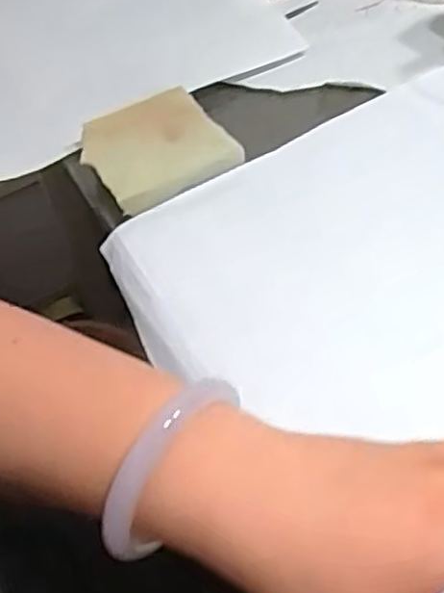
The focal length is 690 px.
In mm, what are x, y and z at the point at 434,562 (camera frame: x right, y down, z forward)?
(76, 93, 252)

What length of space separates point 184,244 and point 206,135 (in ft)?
0.313

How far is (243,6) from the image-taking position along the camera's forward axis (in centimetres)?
74.4

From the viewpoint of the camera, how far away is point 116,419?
1.007 ft

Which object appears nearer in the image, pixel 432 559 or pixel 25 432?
pixel 432 559

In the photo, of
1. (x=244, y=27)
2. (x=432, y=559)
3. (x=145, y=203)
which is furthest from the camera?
(x=244, y=27)

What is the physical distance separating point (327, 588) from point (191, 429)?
80mm

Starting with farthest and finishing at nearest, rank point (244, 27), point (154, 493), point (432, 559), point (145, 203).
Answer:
point (244, 27)
point (145, 203)
point (154, 493)
point (432, 559)

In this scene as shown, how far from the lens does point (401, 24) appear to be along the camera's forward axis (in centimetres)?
68.4

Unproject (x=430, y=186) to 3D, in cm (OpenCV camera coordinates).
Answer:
(18.0, -9.5, 58.1)

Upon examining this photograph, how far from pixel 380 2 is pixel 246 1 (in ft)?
0.482

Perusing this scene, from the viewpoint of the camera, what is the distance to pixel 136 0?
0.814 m

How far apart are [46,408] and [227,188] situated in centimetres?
31.8

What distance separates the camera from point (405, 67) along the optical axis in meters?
0.652

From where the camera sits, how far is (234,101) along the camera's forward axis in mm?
658

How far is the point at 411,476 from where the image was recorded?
0.270 m

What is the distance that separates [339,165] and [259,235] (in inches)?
3.74

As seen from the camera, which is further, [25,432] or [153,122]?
[153,122]

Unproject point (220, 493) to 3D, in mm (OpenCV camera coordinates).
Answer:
(0, 77, 282)

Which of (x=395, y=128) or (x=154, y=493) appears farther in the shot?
(x=395, y=128)

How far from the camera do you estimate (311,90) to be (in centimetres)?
64.3

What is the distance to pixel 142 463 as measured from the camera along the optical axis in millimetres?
291

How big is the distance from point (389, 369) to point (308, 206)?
154mm
